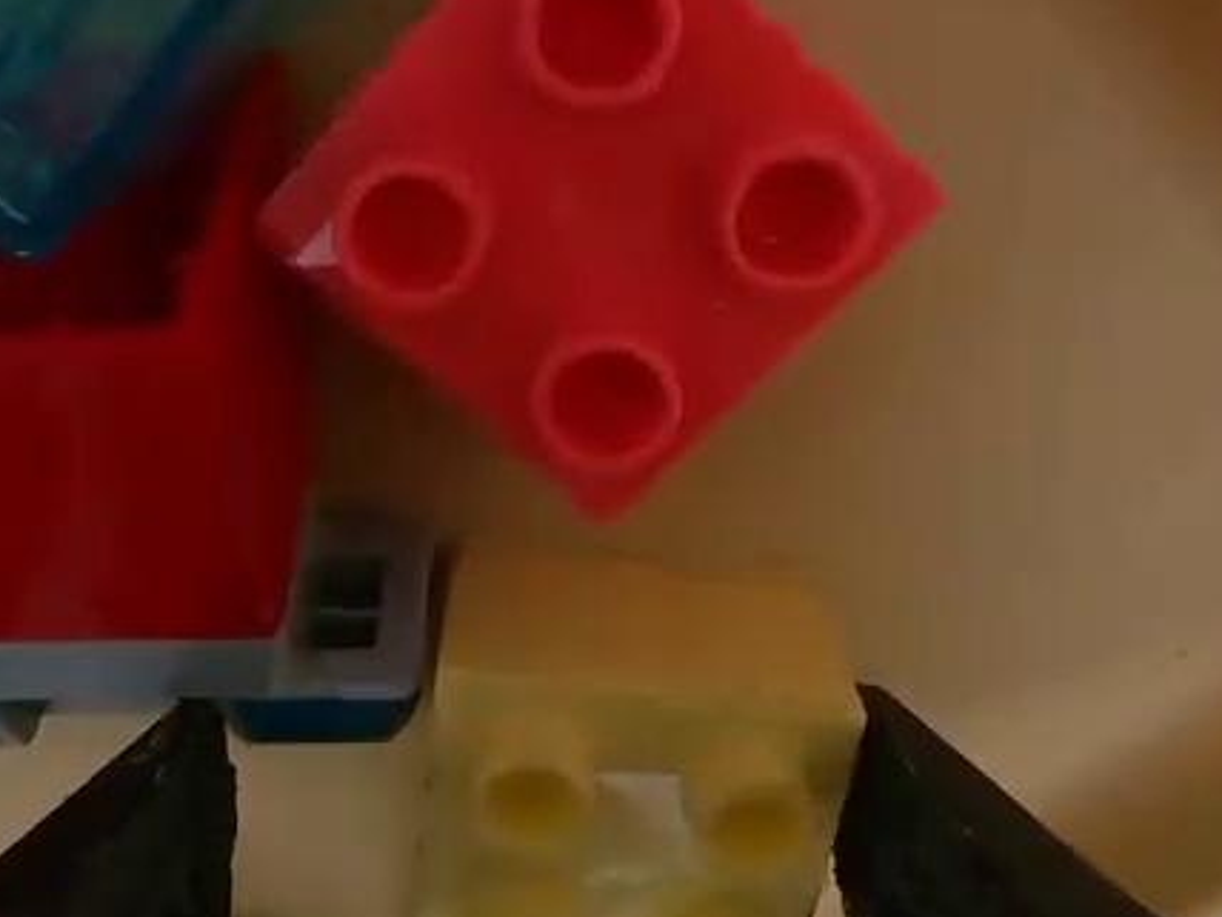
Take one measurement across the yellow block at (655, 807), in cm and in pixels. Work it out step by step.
True span ≈ 3.2 cm
Edge pixels: (429, 785), (839, 825)
Apparent span = sqrt((839 - 429)^2 + (825 - 785)^2) = 412 px
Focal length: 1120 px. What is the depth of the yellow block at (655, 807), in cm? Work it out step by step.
Distance from the camera = focal length * true span / apparent span = 1120 * 3.2 / 412 = 8.7 cm
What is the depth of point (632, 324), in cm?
7.3
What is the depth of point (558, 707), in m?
0.084
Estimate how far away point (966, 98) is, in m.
0.086
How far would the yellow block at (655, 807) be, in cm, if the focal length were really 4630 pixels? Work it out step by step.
Distance from the camera = focal length * true span / apparent span = 4630 * 3.2 / 412 = 36.0 cm
